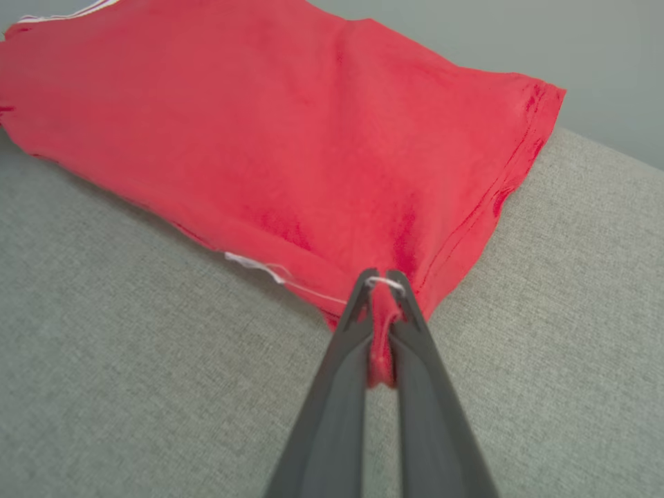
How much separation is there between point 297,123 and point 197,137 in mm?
58

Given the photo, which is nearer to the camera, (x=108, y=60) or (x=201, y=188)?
(x=201, y=188)

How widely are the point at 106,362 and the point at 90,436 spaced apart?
0.030 meters

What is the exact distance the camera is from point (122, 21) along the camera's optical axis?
0.837ft

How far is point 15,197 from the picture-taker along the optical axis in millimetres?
209

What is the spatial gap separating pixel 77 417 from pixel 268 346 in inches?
3.28

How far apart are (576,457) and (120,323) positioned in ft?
0.695

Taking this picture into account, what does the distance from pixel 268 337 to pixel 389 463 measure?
0.075 metres

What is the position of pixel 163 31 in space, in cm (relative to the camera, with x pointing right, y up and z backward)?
(-11.8, 15.3, -24.7)

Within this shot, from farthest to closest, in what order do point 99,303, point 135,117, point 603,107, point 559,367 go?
point 603,107, point 135,117, point 99,303, point 559,367

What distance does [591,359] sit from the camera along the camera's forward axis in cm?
14.8

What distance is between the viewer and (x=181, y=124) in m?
0.210

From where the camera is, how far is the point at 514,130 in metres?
0.176

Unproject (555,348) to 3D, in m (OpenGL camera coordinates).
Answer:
(0.106, -0.048, -0.151)

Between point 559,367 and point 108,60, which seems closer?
point 559,367

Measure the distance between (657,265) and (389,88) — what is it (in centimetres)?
18.5

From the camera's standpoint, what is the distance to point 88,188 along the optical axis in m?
0.208

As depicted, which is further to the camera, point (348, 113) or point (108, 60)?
point (108, 60)

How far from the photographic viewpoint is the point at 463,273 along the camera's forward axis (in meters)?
0.153

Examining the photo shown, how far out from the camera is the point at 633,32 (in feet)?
0.932

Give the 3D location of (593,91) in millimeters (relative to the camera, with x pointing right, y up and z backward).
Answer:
(290, 176, -343)

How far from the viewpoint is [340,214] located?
0.169 m

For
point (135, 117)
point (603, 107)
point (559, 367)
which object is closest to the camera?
point (559, 367)
